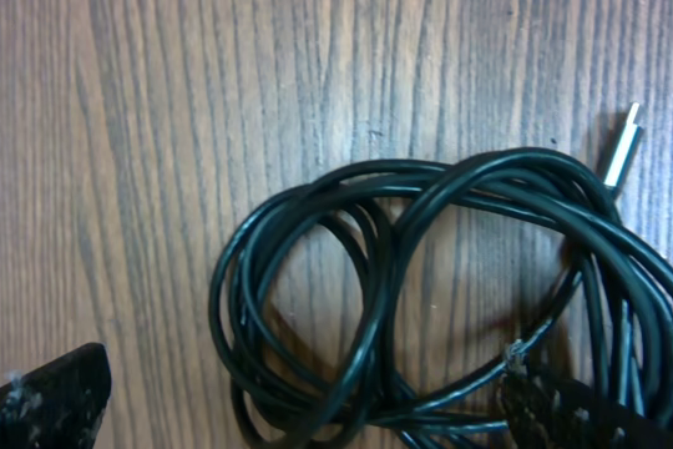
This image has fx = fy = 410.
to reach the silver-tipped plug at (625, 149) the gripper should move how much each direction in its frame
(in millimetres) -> right: 105, up: 36, forward: 60
